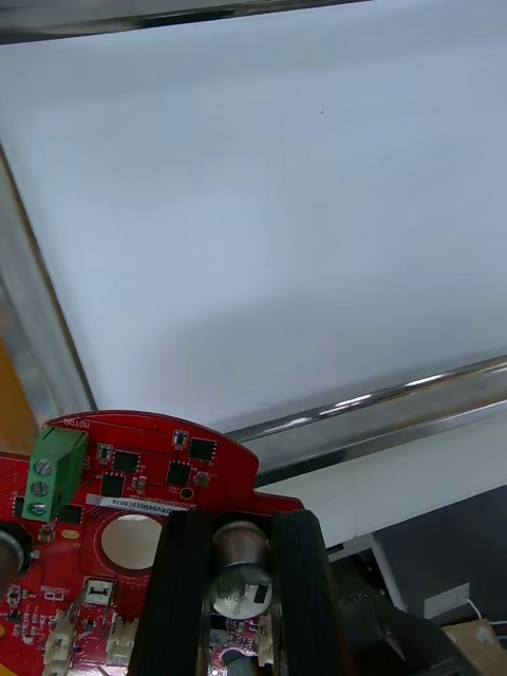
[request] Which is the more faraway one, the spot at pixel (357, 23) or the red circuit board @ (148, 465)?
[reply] The spot at pixel (357, 23).
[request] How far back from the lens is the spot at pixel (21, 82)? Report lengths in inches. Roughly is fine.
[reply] 7 in.
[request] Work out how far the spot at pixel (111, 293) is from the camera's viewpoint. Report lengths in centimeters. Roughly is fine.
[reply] 21 cm.
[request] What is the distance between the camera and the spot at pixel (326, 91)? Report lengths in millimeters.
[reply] 196 mm.
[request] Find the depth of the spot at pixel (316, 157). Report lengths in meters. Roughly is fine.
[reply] 0.21 m.
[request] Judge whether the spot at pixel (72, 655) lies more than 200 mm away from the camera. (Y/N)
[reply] N.
